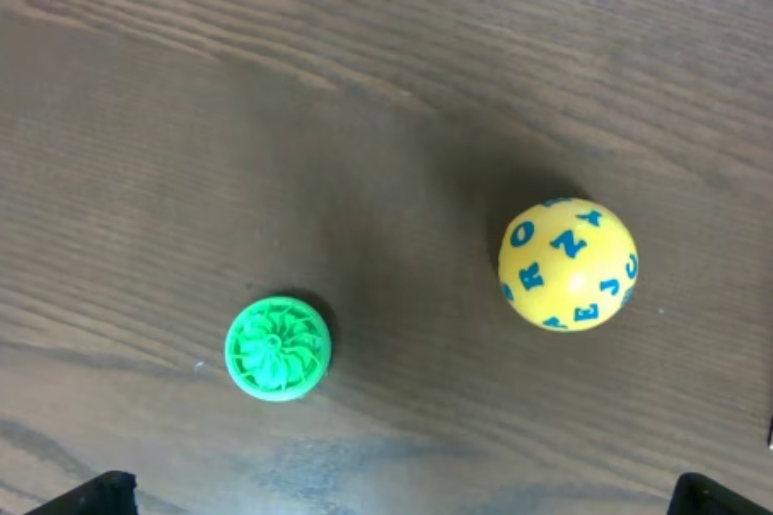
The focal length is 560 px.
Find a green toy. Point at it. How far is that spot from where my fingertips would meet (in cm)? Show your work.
Where the fingertips would meet: pixel (389, 504), depth: about 9.5 cm
Green toy: pixel (278, 333), depth: about 27.1 cm
Ahead = object depth - fingertip depth = 27.1 - 9.5 = 17.6 cm
Right of the fingertips: about -5.6 cm
Down from the fingertips: about -2.1 cm
Total distance = sqrt(ahead^2 + right^2 + down^2) = sqrt(17.6^2 + (-5.6)^2 + (-2.1)^2) = 18.6 cm
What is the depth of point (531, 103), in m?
0.33
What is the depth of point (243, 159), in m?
0.32
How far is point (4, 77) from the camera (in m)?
0.32
